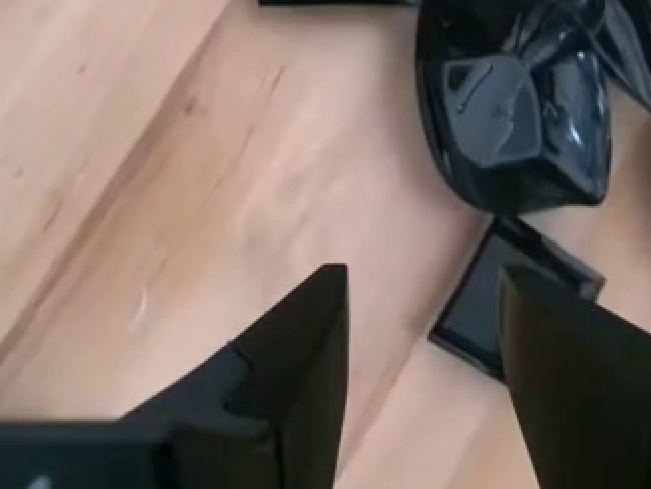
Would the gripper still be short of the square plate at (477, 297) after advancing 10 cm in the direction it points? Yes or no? Yes
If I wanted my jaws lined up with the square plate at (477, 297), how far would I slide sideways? Right 3.5 cm
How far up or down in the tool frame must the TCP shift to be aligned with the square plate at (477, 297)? Down 8.2 cm
